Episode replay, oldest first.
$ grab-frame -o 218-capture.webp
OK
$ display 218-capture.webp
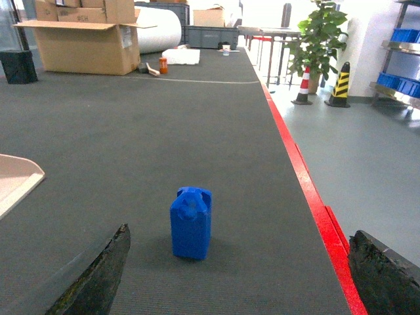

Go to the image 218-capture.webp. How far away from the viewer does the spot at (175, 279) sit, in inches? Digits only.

12.7

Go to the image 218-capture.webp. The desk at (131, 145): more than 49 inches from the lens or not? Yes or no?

no

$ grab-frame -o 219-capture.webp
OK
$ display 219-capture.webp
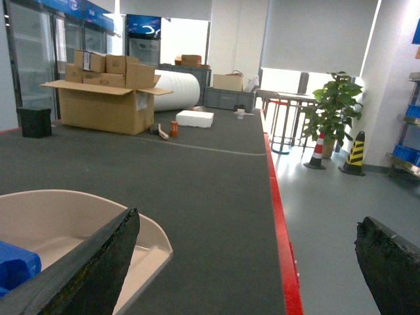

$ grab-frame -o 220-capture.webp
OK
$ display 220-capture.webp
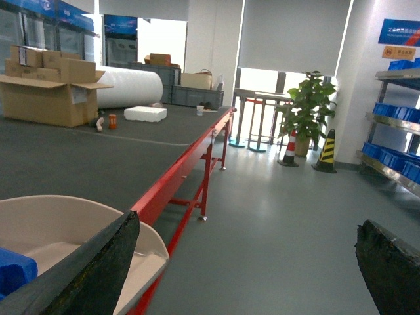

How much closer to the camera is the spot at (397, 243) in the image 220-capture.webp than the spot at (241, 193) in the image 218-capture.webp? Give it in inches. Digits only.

16.3

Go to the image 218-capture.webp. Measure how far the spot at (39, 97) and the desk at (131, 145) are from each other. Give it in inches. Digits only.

24.7

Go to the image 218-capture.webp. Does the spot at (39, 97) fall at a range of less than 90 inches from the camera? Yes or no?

yes

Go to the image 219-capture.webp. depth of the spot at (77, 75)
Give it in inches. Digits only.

59.7

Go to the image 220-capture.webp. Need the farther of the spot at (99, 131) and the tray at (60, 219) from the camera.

spot at (99, 131)

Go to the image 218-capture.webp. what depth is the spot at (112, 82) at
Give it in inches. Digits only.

50.9

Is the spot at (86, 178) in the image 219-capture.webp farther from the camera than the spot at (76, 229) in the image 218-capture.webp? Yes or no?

yes

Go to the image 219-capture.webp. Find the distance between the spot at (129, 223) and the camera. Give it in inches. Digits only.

3.6

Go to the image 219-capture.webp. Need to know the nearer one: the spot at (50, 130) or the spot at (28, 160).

spot at (28, 160)

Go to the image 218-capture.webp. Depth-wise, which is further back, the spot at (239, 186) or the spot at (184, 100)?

spot at (184, 100)

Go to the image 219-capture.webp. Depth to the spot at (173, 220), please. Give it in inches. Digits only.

27.2

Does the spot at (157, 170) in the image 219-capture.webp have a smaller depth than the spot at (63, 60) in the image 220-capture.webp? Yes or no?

yes

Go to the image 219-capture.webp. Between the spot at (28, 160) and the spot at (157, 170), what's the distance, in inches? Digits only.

18.7

